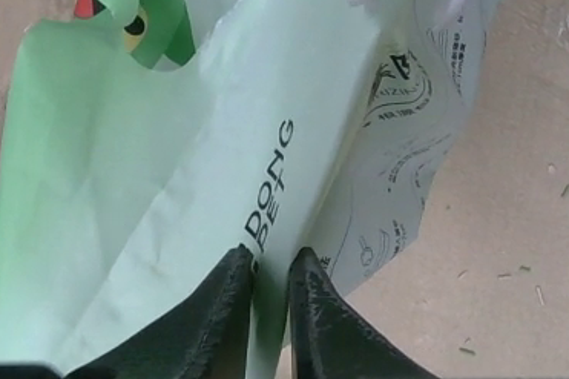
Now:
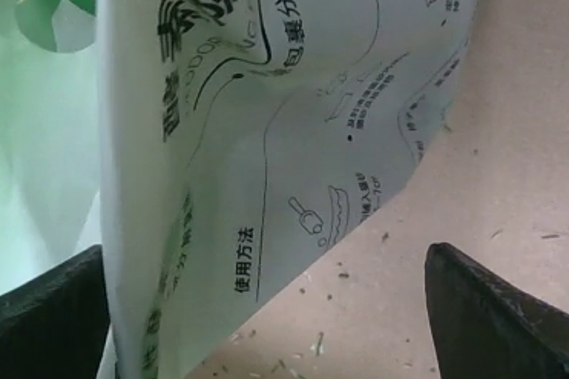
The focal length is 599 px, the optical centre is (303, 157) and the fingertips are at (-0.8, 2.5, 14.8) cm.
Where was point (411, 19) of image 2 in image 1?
[436, 101]
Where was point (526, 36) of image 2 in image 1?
[492, 120]
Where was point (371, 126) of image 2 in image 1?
[400, 181]
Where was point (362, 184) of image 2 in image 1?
[396, 230]
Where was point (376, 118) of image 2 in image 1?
[403, 175]
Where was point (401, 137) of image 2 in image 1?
[413, 192]
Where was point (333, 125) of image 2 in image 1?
[382, 178]
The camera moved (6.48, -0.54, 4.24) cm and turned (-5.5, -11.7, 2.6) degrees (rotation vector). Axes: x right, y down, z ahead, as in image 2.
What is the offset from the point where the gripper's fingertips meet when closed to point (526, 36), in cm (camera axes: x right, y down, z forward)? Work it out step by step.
Match in image 1: (492, 120)
Lens distortion: small
With the camera's turn undone = (492, 120) rotated by (5.5, 11.7, -2.6) degrees = (638, 43)
Disparity in x = 638 - 526 = 112 px
Pixels from centre = 638 - 303 = 335 px
Depth = (focal length * move right - pixels from centre * move ahead) / disparity = (599 * 6.48 - 335 * 4.24) / 112 = (3881.52 - 1420.4) / 112 = 2461.12 / 112 = 22.0 cm
Right of the camera = (x - centre x) * depth / focal length = (526 - 303) * 22.0 / 599 = 8.2 cm
Down from the camera = (y - centre y) * depth / focal length = (36 - 157) * 22.0 / 599 = -4.4 cm
Offset = (right, down, depth) - fingertips = (8.2, -4.4, 22.0) - (-0.8, 2.5, 14.8) = (9.0, -6.9, 7.2) cm
Would the fingertips close on that exact spot? no
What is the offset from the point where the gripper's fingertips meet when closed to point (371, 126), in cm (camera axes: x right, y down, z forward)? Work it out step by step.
Match in image 1: (400, 181)
Lens distortion: small
With the camera's turn undone = (400, 181) rotated by (5.5, 11.7, -2.6) degrees = (532, 115)
Disparity in x = 532 - 371 = 161 px
Pixels from centre = 532 - 303 = 229 px
Depth = (focal length * move right - pixels from centre * move ahead) / disparity = (599 * 6.48 - 229 * 4.24) / 161 = (3881.52 - 970.96) / 161 = 2910.56 / 161 = 18.1 cm
Right of the camera = (x - centre x) * depth / focal length = (371 - 303) * 18.1 / 599 = 2.1 cm
Down from the camera = (y - centre y) * depth / focal length = (126 - 157) * 18.1 / 599 = -0.9 cm
Offset = (right, down, depth) - fingertips = (2.1, -0.9, 18.1) - (-0.8, 2.5, 14.8) = (2.9, -3.4, 3.3) cm
Would the fingertips close on that exact spot? no
